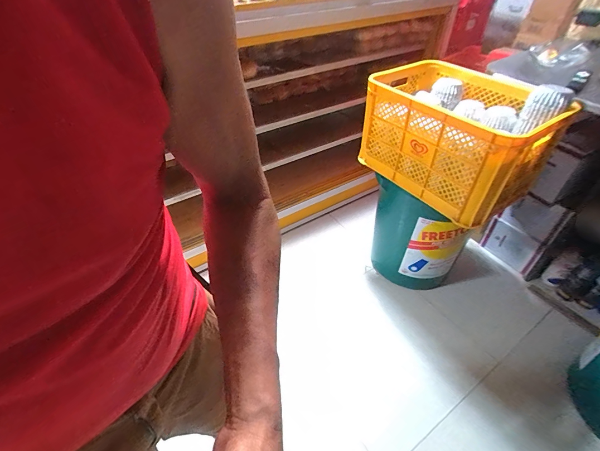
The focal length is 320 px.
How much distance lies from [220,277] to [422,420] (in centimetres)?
100.9

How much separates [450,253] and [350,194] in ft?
1.811

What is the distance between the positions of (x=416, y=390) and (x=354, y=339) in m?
0.320

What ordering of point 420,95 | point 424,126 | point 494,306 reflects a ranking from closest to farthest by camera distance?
point 424,126 → point 420,95 → point 494,306

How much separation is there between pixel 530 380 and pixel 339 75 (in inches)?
56.20

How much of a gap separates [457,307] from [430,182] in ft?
2.157

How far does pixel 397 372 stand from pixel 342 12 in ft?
4.337

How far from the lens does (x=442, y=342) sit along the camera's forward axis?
1.220 meters

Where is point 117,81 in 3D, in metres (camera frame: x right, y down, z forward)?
(-0.091, -0.072, 0.160)

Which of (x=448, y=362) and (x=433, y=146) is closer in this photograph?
(x=433, y=146)

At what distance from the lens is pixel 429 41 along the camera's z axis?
152.7 cm

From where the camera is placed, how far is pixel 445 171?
2.978 feet

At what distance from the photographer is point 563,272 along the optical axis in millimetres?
1311

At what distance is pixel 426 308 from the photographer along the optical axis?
1331 mm

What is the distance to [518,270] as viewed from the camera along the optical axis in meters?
1.461

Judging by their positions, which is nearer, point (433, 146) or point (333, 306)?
point (433, 146)

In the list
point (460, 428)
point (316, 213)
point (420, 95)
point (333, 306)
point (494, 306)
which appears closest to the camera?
point (460, 428)

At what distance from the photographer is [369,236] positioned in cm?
150.5

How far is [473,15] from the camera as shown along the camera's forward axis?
1429 millimetres

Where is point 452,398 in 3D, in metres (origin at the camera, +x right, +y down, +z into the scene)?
(0.504, 0.571, 1.056)

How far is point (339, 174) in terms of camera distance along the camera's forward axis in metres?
1.631

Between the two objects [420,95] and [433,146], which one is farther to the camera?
[420,95]

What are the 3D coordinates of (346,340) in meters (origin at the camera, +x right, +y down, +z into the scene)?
(0.202, 0.497, 1.384)
